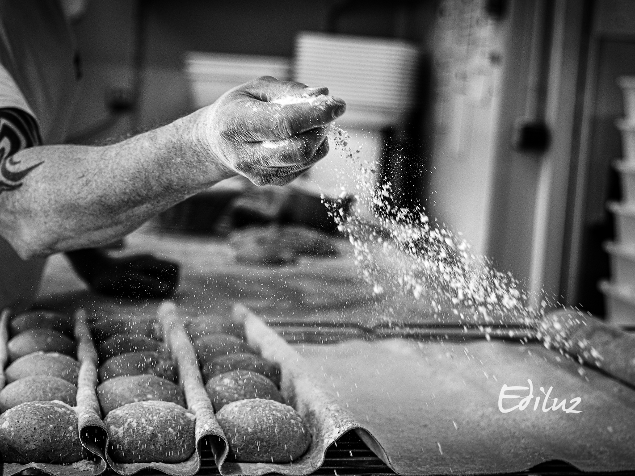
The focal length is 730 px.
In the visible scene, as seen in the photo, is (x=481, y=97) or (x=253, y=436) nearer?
(x=253, y=436)

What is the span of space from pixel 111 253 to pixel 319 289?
76 centimetres

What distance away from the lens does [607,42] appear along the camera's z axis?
3170 millimetres

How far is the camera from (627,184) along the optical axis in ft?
9.36

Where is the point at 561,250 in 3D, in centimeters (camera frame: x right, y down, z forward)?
(110, 6, 331)

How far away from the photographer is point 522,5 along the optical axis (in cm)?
327

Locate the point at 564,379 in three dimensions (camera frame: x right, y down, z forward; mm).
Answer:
(499, 286, 1486)

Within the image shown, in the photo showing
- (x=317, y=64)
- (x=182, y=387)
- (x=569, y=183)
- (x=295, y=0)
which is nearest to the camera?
(x=182, y=387)

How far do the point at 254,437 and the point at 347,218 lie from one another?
15.4 inches

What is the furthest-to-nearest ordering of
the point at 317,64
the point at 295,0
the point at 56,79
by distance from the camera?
the point at 295,0 > the point at 317,64 > the point at 56,79

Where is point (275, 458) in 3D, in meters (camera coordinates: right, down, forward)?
(-0.06, 0.32, 1.05)

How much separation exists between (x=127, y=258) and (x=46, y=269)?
49cm

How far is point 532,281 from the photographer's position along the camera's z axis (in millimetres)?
3416

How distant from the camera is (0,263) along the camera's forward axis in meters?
1.64

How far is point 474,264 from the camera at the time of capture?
53.4 inches

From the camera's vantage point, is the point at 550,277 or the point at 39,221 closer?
the point at 39,221

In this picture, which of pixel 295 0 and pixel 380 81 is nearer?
pixel 380 81

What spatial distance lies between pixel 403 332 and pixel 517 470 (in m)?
0.70

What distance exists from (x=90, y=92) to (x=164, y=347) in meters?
3.37

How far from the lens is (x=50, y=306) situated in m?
1.72

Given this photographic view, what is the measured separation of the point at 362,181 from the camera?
1.10 m

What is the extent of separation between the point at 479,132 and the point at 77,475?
2.92 metres

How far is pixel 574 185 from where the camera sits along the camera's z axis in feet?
10.7
